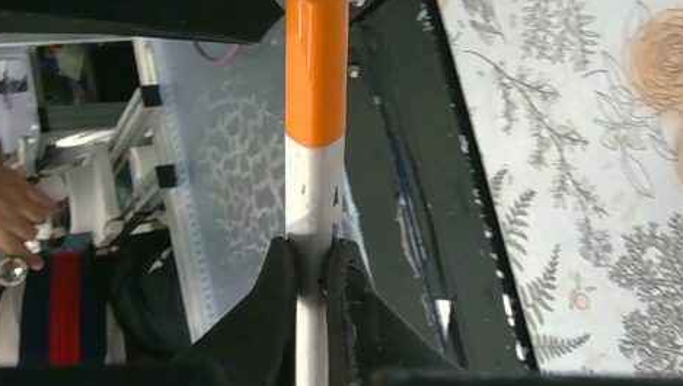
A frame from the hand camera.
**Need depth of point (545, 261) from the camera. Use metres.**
0.315 m.

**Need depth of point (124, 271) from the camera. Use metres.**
1.018 m.

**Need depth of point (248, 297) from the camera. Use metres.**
0.100 m.

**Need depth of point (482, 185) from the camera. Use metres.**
0.347 m.

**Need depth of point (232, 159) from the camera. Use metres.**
0.625 m.

